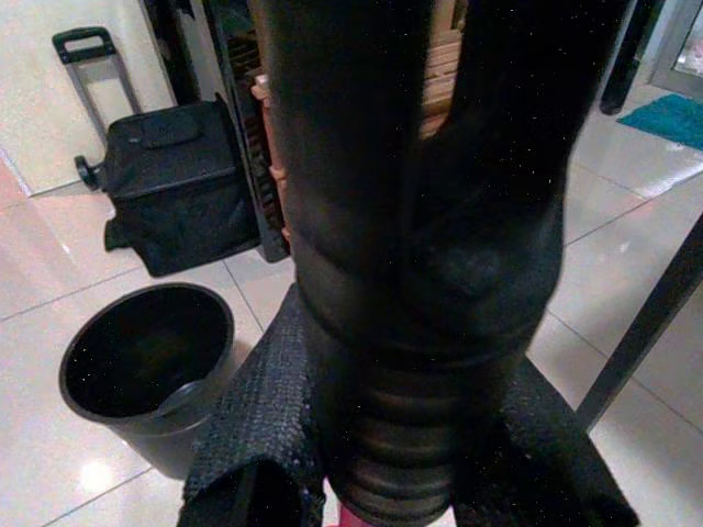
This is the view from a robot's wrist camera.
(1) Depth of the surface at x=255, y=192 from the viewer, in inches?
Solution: 40.1 in from the camera.
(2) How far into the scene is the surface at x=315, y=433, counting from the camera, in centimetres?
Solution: It's 6.1 cm away.
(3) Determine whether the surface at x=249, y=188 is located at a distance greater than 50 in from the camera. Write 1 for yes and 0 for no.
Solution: 0
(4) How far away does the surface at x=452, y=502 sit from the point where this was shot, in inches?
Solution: Maybe 2.8 in.
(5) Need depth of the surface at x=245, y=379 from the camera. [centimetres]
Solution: It's about 6.4 cm away.
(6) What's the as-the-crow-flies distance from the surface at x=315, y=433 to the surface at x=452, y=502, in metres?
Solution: It's about 0.028 m.
